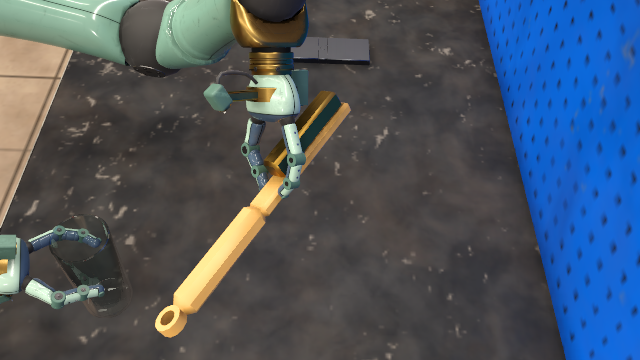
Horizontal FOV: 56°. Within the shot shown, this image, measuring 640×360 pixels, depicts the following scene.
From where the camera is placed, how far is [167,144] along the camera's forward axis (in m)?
0.791

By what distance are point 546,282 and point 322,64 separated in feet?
1.439

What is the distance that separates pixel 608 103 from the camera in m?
0.557

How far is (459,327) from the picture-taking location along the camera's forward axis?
0.648 m

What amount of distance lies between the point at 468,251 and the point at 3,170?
1.630 metres

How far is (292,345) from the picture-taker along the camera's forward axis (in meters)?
0.628

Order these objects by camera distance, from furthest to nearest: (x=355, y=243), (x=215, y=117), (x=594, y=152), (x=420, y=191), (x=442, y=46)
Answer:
1. (x=442, y=46)
2. (x=215, y=117)
3. (x=420, y=191)
4. (x=355, y=243)
5. (x=594, y=152)

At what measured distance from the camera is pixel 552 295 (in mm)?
667

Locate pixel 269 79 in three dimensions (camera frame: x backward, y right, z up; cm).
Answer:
(-49.9, -4.2, 8.3)

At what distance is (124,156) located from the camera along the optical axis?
0.776m

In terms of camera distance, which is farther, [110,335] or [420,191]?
[420,191]

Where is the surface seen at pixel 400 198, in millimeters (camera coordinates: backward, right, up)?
(-751, 100, -23)

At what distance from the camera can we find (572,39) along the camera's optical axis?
2.095 ft

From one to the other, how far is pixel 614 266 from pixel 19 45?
7.346 feet

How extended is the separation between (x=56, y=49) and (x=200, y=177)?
173.2 centimetres

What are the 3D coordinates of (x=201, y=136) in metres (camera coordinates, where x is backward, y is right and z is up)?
(-0.802, -0.157, 0.058)

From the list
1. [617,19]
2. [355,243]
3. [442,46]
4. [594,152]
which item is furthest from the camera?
[442,46]

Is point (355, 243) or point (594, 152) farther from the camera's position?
point (355, 243)

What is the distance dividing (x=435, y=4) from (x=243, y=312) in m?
0.621

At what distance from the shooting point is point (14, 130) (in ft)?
6.442

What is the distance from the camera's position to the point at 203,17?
1.843 ft

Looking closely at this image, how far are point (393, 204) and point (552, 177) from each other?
18.6cm

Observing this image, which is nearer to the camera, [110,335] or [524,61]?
[110,335]
